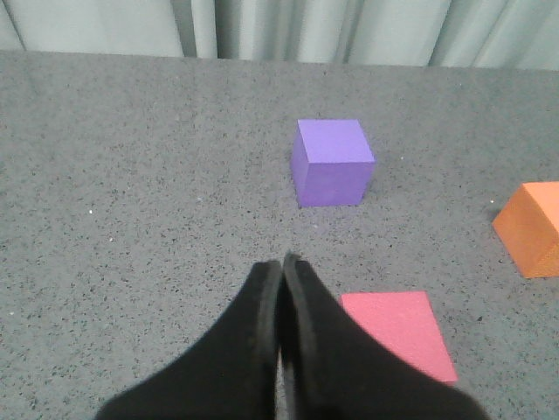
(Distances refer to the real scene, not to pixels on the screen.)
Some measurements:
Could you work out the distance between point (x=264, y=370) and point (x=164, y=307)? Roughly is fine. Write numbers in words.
eleven inches

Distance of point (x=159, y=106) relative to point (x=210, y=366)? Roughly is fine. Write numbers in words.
eighteen inches

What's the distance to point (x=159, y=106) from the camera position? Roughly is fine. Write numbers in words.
twenty inches

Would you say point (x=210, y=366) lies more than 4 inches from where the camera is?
no

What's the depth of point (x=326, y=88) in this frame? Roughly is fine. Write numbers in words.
twenty-two inches

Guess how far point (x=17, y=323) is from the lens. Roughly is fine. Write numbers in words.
twelve inches

